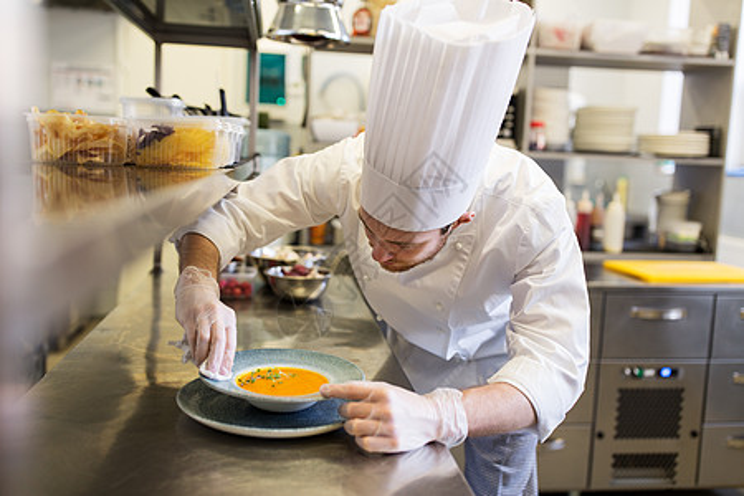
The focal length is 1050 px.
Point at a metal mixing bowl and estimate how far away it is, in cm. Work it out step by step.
Location: (296, 285)
Edge pixels: (267, 280), (326, 286)
Size in pixels = sqrt((326 - 267)**2 + (286 - 280)**2) = 59 px
Real size ~ 13.9 cm
Depth = focal length * real size / size in pixels = 1050 * 13.9 / 59 = 247.4 cm
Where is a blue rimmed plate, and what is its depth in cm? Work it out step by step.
Location: (255, 417)
Edge pixels: (176, 400), (341, 425)
Size in pixels = sqrt((341 - 176)**2 + (425 - 400)**2) = 167 px
Real size ~ 25.1 cm
Depth = focal length * real size / size in pixels = 1050 * 25.1 / 167 = 157.8 cm
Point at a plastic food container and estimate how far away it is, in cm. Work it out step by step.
Location: (184, 143)
Edge pixels: (134, 141), (233, 144)
Size in pixels = sqrt((233 - 134)**2 + (144 - 141)**2) = 99 px
Real size ~ 15.8 cm
Depth = focal length * real size / size in pixels = 1050 * 15.8 / 99 = 167.6 cm
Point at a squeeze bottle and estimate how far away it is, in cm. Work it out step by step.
Location: (614, 225)
Edge pixels: (612, 252), (615, 192)
Size in pixels = sqrt((615 - 612)**2 + (252 - 192)**2) = 60 px
Real size ~ 20.3 cm
Depth = focal length * real size / size in pixels = 1050 * 20.3 / 60 = 355.2 cm
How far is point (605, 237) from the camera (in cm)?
360.9
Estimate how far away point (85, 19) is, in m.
4.345
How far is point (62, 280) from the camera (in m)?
0.932
